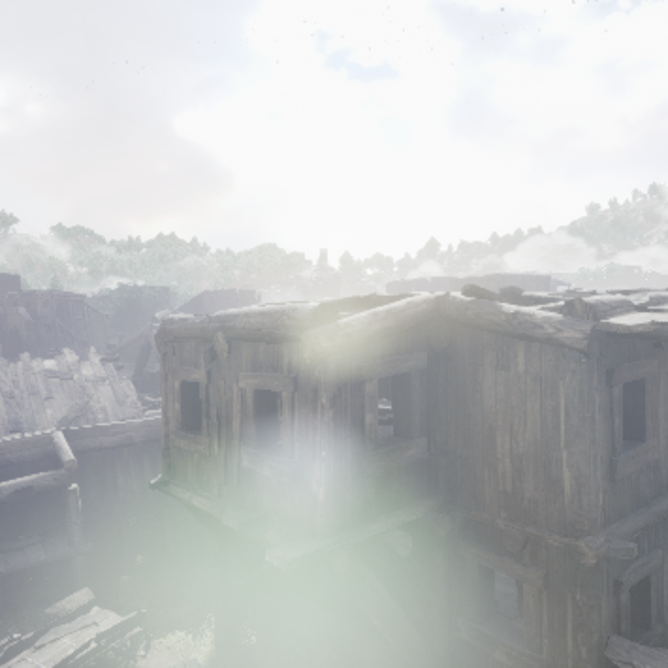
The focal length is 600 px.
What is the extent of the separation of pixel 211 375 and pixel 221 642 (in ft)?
28.0

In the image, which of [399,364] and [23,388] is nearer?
[399,364]

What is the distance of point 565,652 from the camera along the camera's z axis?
7538 mm

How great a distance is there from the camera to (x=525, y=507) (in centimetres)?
794

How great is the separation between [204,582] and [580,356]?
52.4ft

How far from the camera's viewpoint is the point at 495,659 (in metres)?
8.30

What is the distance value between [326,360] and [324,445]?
3.53 ft

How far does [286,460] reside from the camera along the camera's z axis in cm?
798

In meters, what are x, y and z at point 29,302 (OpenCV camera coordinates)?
(-36.46, -3.42, 71.86)

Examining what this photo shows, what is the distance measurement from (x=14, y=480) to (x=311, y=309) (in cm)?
1333

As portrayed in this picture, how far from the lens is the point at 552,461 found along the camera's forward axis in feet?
25.2

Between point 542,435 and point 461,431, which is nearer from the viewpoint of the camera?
point 542,435

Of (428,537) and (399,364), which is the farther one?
(428,537)

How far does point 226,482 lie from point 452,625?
4.13m

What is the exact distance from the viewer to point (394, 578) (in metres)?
9.56

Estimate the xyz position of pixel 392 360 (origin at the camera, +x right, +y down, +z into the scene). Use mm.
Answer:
(799, 411, 8322)

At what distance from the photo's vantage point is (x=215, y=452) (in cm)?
957

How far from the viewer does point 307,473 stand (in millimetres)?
7753

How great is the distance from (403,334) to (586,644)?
4.66 meters

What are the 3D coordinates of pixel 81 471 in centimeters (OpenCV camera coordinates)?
(-841, 466, 1948)

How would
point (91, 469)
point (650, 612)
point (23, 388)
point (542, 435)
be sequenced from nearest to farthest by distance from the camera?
1. point (542, 435)
2. point (650, 612)
3. point (91, 469)
4. point (23, 388)

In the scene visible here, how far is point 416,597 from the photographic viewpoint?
362 inches

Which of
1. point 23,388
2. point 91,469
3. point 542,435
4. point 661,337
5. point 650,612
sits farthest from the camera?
point 23,388
